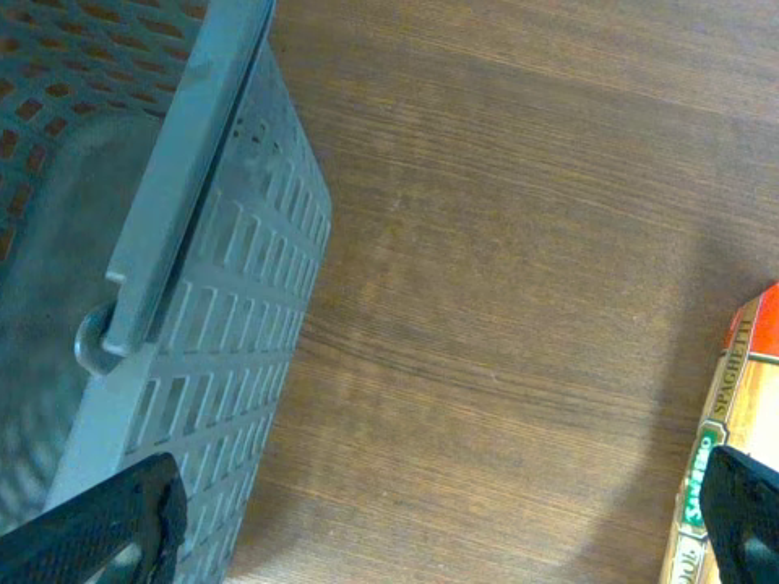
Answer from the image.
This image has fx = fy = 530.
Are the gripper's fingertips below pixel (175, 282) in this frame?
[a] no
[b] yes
[b] yes
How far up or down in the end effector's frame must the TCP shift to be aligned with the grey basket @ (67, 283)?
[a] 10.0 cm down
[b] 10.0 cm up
[a] 10.0 cm down
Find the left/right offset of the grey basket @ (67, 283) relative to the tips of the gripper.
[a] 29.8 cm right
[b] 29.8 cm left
[b] 29.8 cm left
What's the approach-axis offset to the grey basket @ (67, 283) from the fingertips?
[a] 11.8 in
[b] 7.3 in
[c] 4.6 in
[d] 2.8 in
[a] 11.8 in
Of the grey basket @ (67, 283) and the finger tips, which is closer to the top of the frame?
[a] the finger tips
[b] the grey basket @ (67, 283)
[b] the grey basket @ (67, 283)
